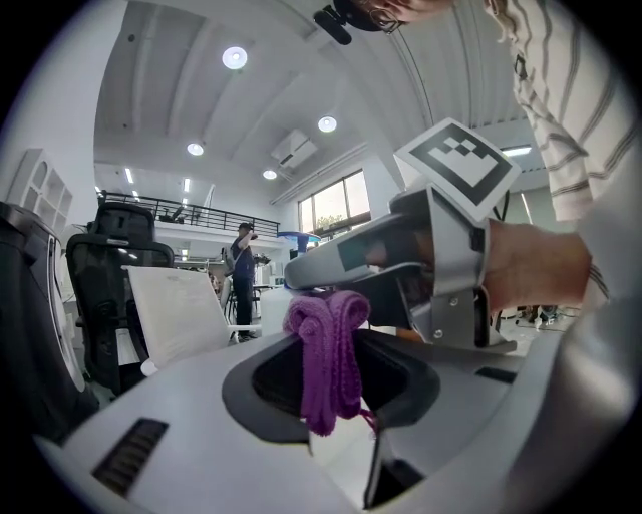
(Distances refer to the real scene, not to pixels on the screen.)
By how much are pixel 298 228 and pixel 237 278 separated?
15.049 feet

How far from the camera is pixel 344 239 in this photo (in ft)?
0.320

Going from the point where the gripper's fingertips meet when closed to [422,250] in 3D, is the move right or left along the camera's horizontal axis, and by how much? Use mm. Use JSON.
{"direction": "right", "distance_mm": 52}

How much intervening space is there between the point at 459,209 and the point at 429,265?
3.7cm

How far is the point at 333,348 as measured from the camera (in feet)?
0.252

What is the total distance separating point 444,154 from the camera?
6.6 cm

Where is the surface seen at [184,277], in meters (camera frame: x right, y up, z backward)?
(-0.654, -0.102, -0.562)

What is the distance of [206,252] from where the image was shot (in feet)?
16.357

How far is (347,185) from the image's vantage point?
508.6 centimetres

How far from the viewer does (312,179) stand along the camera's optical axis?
17.581 ft

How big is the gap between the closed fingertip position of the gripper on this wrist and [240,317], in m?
2.208

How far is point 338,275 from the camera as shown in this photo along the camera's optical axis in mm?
102

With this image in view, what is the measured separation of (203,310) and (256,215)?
21.118 feet

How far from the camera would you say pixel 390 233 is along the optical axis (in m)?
0.088

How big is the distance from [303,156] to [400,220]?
233.94 inches

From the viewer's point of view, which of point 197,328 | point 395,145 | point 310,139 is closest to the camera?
point 197,328

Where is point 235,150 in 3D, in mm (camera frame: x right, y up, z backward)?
(-3255, 3914, -4475)

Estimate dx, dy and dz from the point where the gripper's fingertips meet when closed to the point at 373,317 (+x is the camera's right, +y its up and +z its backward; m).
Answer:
(0.043, -0.009, -0.032)

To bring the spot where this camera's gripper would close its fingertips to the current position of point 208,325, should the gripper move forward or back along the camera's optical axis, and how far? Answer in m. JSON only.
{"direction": "forward", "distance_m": 0.482}

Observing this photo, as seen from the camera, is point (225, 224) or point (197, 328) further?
point (225, 224)

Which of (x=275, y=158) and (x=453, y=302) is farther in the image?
(x=275, y=158)

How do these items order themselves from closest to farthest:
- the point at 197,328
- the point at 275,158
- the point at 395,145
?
the point at 197,328, the point at 395,145, the point at 275,158

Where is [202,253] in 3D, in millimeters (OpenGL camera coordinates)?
(-4671, 90, -4945)

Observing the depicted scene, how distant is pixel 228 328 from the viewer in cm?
69.3

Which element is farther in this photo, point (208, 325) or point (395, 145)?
point (395, 145)

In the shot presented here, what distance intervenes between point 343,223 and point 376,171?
199.0 cm

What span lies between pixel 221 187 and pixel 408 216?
22.530 feet
